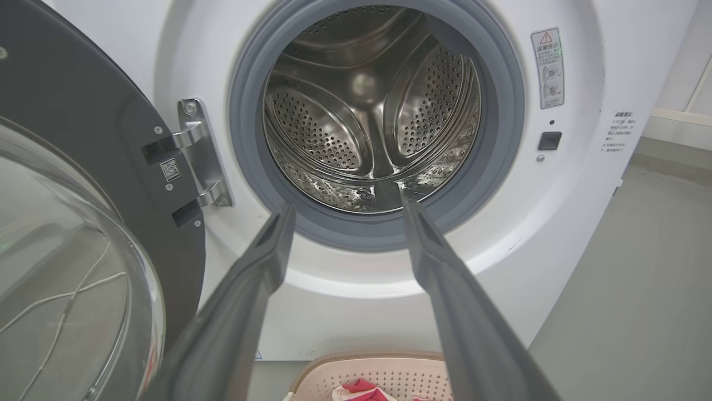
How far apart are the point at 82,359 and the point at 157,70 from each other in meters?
0.282

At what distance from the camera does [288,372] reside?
1.843 ft

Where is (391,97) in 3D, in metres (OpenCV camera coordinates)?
(0.093, -0.236, 0.675)

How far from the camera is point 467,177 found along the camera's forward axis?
38.4 centimetres

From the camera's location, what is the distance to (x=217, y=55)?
0.919ft

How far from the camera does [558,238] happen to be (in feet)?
1.225

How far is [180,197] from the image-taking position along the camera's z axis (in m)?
0.294

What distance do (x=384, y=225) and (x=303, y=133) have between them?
407 mm

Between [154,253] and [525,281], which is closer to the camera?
[154,253]

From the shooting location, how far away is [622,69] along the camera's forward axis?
10.21 inches

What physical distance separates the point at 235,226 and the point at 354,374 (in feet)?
1.054

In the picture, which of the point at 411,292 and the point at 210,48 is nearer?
the point at 210,48

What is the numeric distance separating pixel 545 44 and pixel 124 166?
418mm

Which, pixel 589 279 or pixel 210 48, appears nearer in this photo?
pixel 210 48

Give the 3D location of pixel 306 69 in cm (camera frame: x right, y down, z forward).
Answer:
(-11.0, -28.8, 63.6)

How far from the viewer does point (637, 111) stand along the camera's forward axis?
0.920 feet

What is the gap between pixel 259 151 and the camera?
0.342 m

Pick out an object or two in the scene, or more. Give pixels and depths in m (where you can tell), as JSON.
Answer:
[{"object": "basket", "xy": [390, 370], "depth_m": 0.457}, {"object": "open door", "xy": [84, 223]}]
